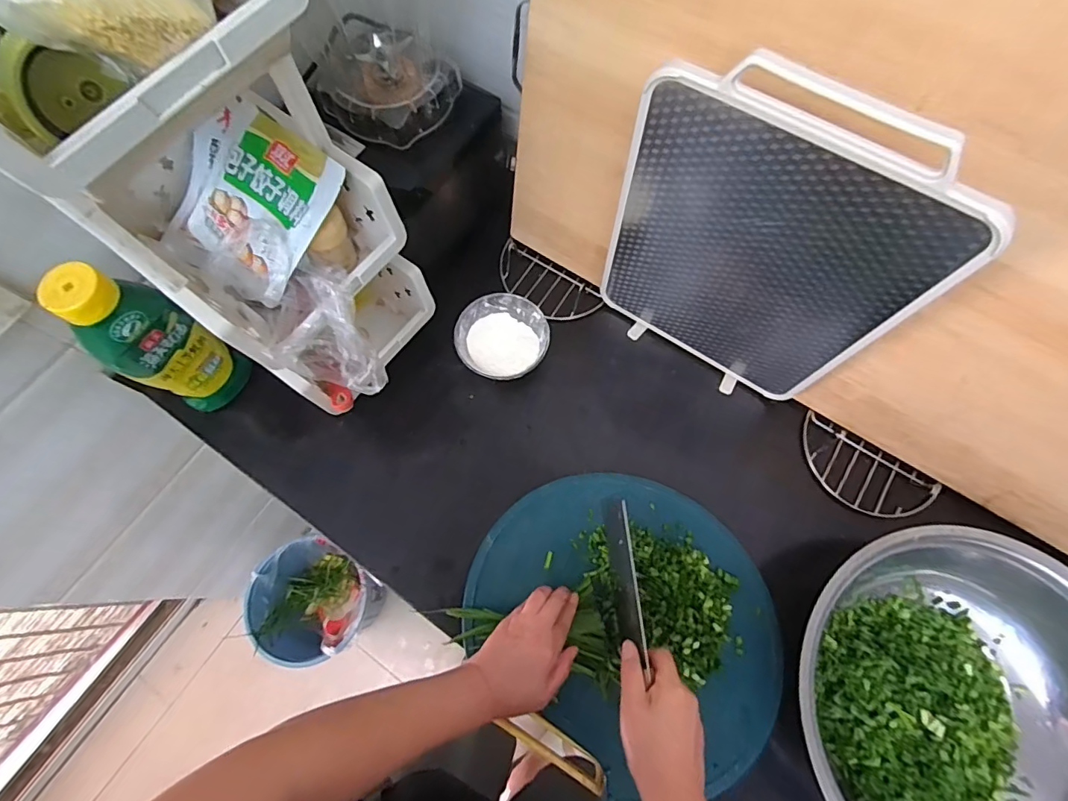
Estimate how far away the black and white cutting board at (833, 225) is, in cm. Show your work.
Endpoints: (641, 93), (1004, 249)
Actual span ~ 40.9 cm
Span in pixels = sqrt((1004 - 641)**2 + (249 - 93)**2) = 395 px
Focal length ~ 490 px
Depth = focal length * actual span / span in pixels = 490 * 40.9 / 395 = 50.7 cm
